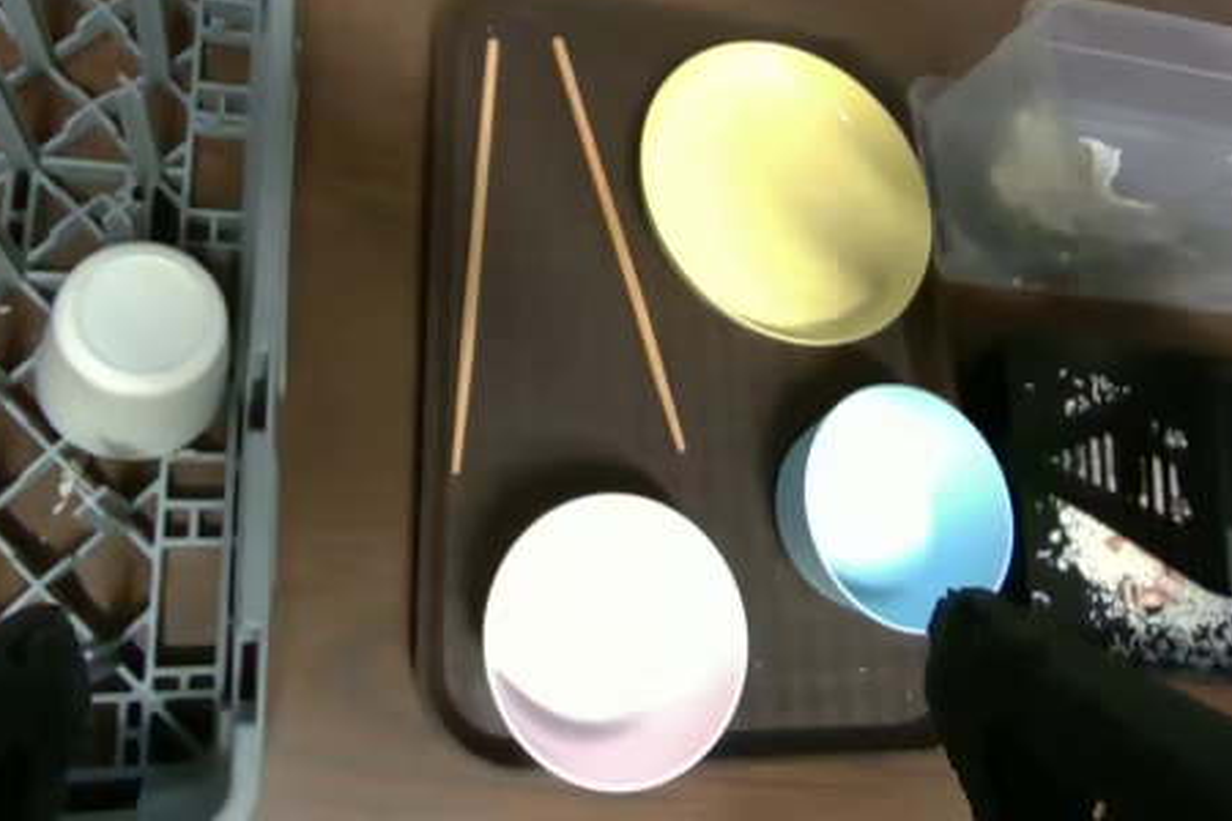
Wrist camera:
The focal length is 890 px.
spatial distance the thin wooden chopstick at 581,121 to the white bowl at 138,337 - 28 cm
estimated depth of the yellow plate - 52 cm
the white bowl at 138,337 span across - 6 cm
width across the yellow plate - 19 cm
